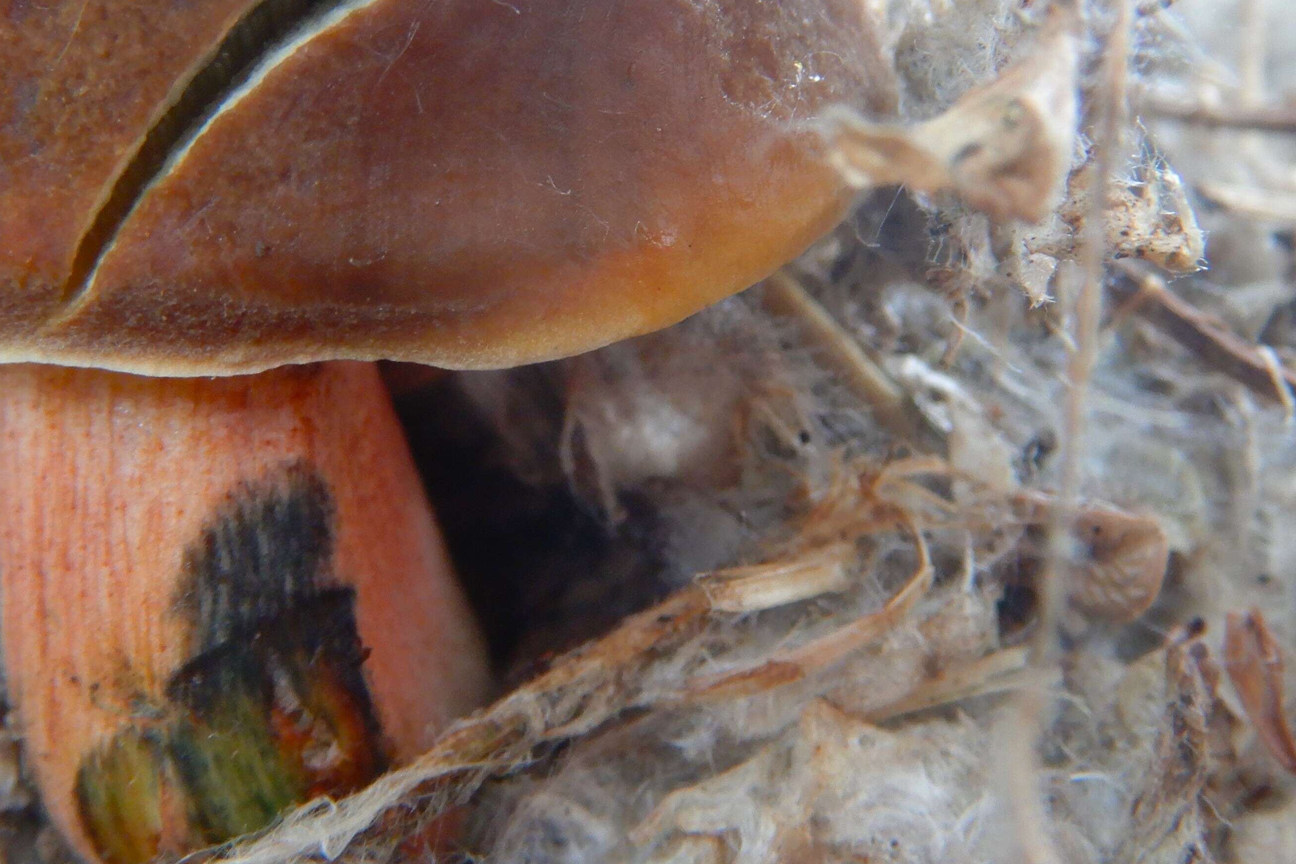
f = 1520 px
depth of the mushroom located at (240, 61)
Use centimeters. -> 6.5 cm
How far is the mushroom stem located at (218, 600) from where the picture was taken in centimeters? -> 7.4 cm
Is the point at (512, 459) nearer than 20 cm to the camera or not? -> yes
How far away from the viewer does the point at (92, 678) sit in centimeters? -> 7.5 cm
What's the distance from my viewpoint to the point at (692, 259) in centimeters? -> 6.6 cm
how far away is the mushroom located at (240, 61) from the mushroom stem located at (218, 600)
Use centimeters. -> 2.7 cm
